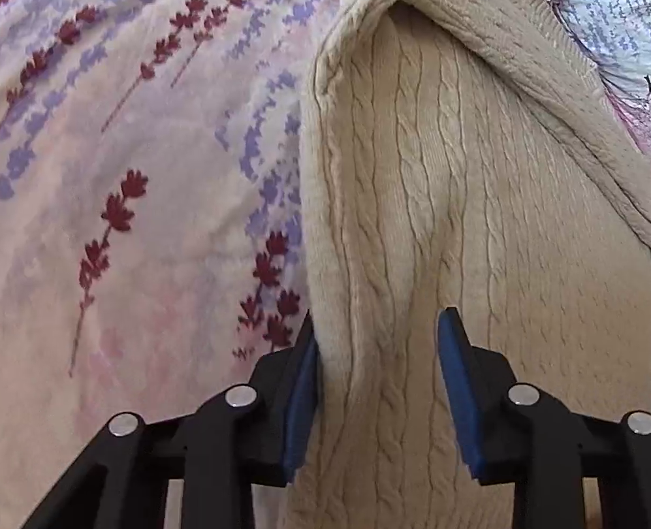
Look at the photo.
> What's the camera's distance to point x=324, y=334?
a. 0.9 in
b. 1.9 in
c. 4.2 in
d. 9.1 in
c
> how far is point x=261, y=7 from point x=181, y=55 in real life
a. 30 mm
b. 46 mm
b
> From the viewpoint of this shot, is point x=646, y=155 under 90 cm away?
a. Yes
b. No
a
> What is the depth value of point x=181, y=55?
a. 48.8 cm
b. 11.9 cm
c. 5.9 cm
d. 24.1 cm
b
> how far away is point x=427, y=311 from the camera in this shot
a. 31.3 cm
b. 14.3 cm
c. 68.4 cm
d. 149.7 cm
b
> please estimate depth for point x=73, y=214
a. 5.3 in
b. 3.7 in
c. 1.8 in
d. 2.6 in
b
